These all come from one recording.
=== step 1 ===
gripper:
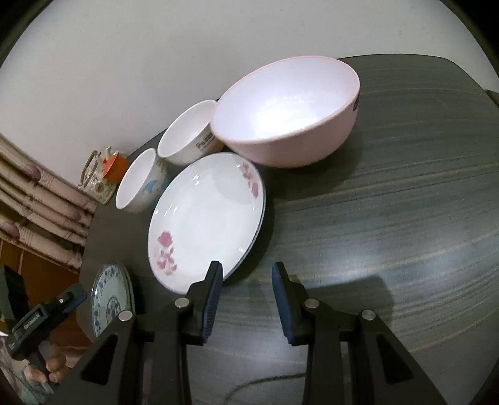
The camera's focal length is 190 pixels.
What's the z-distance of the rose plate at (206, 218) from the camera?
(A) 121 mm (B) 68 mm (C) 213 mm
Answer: C
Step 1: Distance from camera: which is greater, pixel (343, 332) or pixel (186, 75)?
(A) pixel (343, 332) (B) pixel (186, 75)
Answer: B
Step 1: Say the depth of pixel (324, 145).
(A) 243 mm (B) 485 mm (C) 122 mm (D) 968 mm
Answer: C
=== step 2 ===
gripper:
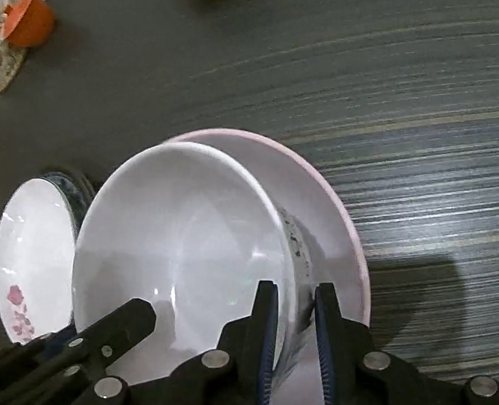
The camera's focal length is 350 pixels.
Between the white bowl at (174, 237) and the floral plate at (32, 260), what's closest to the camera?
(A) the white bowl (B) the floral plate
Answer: A
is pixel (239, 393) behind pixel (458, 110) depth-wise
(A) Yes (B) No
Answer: B
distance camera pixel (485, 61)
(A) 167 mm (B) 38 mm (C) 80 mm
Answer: A
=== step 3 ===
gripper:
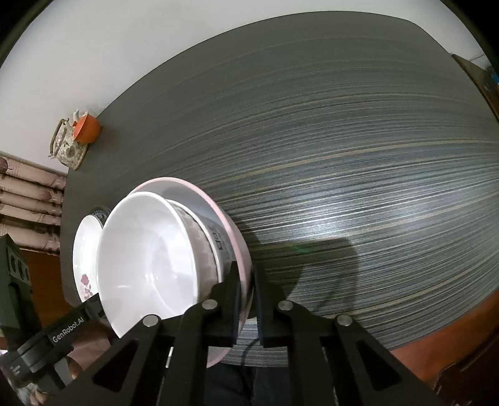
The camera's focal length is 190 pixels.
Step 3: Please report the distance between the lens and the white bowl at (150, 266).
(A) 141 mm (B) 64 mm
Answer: A
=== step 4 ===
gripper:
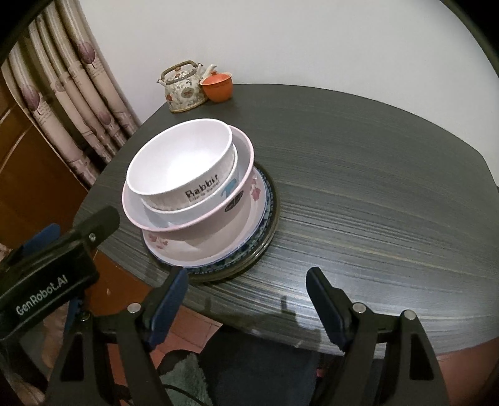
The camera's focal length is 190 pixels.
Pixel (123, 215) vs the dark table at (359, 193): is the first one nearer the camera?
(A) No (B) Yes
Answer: A
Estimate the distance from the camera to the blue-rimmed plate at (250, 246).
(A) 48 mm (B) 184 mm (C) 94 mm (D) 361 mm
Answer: B
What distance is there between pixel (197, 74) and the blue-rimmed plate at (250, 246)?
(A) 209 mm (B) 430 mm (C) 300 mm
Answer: B
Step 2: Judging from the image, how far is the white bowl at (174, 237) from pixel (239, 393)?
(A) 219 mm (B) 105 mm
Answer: B
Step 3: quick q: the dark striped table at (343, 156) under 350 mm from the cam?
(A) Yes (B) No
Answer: A
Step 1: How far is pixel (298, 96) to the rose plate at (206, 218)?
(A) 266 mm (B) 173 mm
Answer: B
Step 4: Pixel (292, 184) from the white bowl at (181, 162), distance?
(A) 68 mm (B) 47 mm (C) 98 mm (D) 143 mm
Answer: D
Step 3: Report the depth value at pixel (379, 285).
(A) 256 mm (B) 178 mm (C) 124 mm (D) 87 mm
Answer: C
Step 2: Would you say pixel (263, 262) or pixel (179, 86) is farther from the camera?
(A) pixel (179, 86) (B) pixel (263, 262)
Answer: A
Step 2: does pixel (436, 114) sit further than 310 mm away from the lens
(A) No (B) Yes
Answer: A
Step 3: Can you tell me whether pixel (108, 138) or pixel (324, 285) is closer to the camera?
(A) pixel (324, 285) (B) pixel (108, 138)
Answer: A
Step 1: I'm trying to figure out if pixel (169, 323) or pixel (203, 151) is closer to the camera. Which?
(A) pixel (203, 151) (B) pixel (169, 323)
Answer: B
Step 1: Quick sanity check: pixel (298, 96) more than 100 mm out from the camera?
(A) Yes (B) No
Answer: A
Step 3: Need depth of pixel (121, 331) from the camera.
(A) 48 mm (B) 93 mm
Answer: B
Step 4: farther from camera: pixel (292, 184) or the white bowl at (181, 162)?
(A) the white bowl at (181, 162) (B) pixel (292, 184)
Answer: B
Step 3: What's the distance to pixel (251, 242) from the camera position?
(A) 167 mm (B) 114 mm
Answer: A
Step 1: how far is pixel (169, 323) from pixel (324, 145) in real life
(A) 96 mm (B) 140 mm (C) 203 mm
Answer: B
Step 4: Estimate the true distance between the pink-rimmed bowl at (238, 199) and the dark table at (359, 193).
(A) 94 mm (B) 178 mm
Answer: B
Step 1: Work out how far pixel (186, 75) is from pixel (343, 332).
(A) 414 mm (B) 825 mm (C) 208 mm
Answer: A
